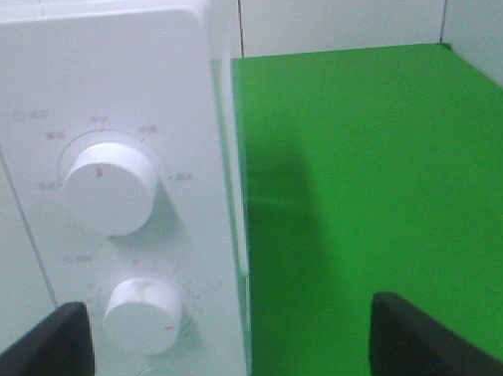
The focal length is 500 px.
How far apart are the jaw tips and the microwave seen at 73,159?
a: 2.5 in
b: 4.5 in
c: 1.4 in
b
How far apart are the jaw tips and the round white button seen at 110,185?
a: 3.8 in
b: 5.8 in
a
